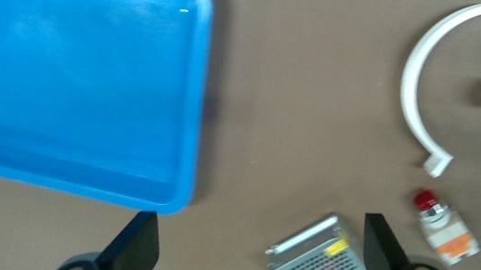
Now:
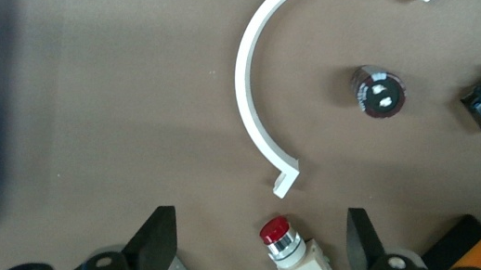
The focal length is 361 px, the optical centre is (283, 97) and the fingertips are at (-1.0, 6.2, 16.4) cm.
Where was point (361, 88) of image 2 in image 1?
out of view
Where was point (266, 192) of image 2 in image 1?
[415, 171]
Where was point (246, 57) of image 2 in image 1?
[417, 75]
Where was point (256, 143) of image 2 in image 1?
[418, 137]
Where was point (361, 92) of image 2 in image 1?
out of view
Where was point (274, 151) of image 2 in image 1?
[430, 143]
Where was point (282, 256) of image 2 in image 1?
[434, 219]
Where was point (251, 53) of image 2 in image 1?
[417, 72]
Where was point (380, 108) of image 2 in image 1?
out of view
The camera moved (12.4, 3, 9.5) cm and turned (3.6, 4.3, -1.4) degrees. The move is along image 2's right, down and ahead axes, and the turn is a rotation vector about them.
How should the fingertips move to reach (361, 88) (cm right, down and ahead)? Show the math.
Same point in image 1: out of view, so can't triangulate
Estimated depth ≈ 22.7 cm
Right of the camera = (x - centre x) × depth / focal length = (361 - 283) × 22.7 / 361 = 4.9 cm
Down from the camera = (y - centre y) × depth / focal length = (88 - 97) × 22.7 / 361 = -0.6 cm
From the fingertips = (right, down, depth) - fingertips = (4.9, -0.6, 22.7) - (-1.0, 6.2, 16.4) = (5.9, -6.8, 6.3) cm
Between the fingers? no
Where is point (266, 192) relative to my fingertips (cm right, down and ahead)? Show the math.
Same point in image 1: (415, 171)
Lens distortion: small
With the camera's turn undone = (415, 171) rotated by (-3.6, -4.3, 1.4) degrees = (385, 196)
Disparity in x = 385 - 266 = 119 px
Pixels from centre = 385 - 283 = 102 px
Depth = (focal length × move right - pixels from centre × move ahead) / disparity = (361 × 12.4 - 102 × 9.5) / 119 = (4476.4 - 969) / 119 = 3507.4 / 119 = 29.5 cm
Right of the camera = (x - centre x) × depth / focal length = (266 - 283) × 29.5 / 361 = -1.4 cm
Down from the camera = (y - centre y) × depth / focal length = (192 - 97) × 29.5 / 361 = 7.8 cm
From the fingertips = (right, down, depth) - fingertips = (-1.4, 7.8, 29.5) - (-1.0, 6.2, 16.4) = (-0.4, 1.6, 13.1) cm
Between the fingers? no
